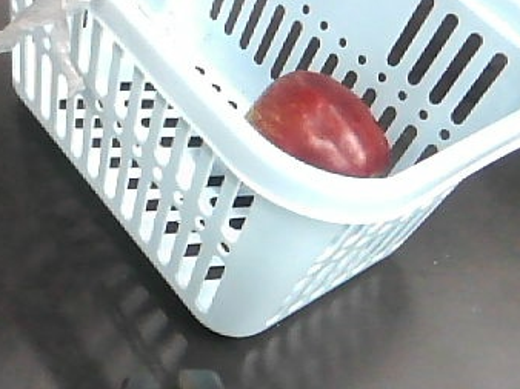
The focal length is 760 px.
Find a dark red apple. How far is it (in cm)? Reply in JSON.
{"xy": [305, 113], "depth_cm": 40.2}
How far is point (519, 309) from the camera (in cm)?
44.6
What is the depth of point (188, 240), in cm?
34.7
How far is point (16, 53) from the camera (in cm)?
42.4
